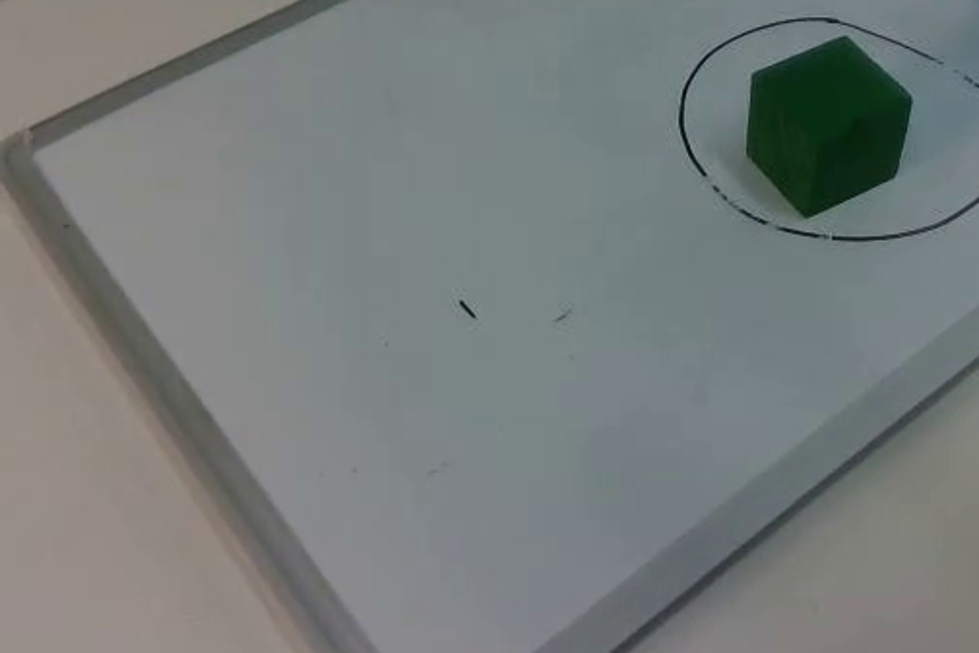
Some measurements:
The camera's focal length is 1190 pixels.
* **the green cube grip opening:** 7.4 cm
